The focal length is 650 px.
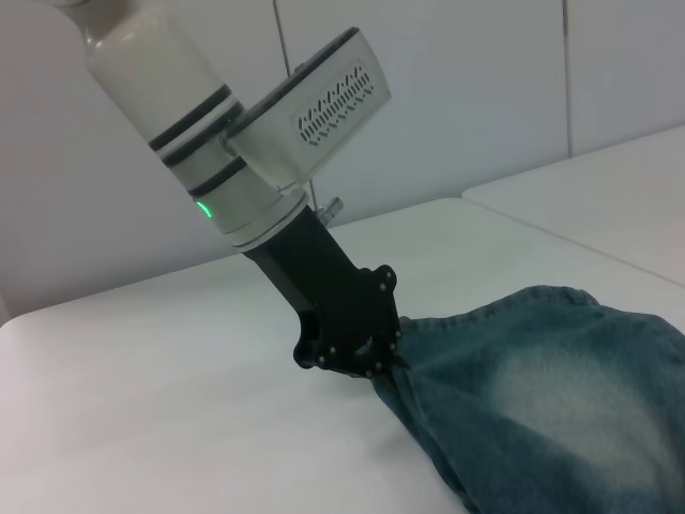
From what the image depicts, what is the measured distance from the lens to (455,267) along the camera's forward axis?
25.86 inches

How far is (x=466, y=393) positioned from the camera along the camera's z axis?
1.422 ft

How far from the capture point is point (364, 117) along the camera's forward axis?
1.207ft

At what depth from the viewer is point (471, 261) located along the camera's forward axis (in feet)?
2.18

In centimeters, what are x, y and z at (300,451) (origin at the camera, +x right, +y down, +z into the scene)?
(-3.3, 12.8, 43.0)

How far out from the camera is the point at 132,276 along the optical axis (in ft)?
2.58

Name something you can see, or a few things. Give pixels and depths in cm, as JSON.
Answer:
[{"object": "white wall", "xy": [451, 129], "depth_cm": 85.2}]

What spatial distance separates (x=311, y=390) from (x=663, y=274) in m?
0.32

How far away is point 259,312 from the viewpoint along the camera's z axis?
0.64 meters

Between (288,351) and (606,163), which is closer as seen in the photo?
(288,351)

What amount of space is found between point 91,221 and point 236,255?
170mm

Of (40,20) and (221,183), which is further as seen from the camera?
(40,20)

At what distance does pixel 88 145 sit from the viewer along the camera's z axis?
71.9 centimetres

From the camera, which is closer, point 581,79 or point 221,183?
point 221,183

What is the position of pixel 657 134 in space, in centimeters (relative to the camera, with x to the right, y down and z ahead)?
(45.5, -18.3, 96.8)

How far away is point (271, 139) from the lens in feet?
1.12

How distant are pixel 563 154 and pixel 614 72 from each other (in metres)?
0.13

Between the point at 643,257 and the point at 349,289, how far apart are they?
329 mm
